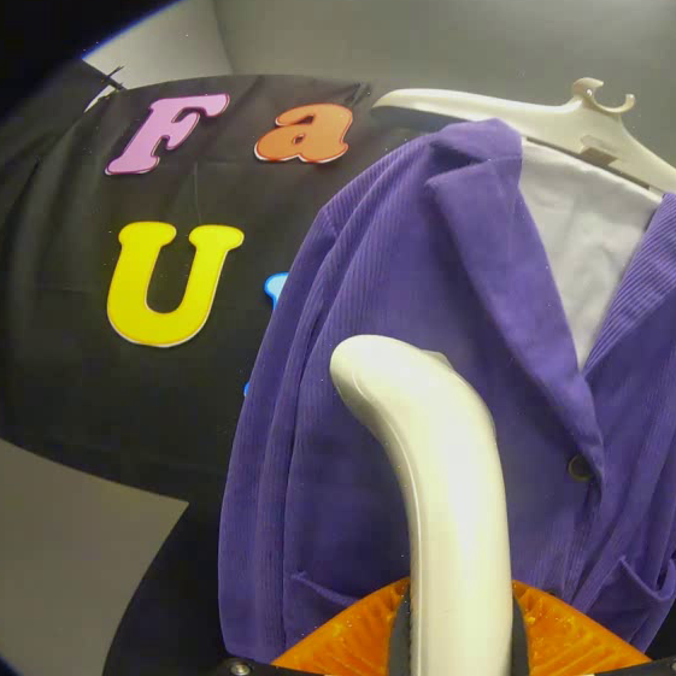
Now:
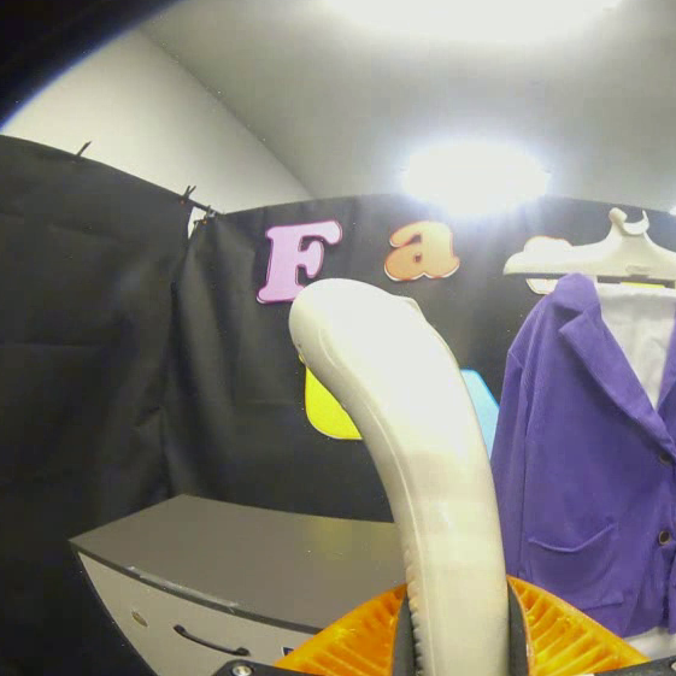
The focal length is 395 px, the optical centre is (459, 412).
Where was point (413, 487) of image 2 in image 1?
moved
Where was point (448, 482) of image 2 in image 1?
moved
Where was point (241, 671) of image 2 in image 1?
on the gripper
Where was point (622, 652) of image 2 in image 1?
on the gripper
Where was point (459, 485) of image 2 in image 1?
moved
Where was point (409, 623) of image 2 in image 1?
on the gripper
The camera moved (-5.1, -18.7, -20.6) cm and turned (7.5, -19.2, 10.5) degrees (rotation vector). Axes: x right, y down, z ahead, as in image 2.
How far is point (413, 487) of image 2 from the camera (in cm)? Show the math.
Same point in image 1: it moved, so can't triangulate
Estimated depth ~ 11.4 cm
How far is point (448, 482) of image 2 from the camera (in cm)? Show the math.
Same point in image 1: it moved, so can't triangulate
Estimated depth ~ 11.5 cm
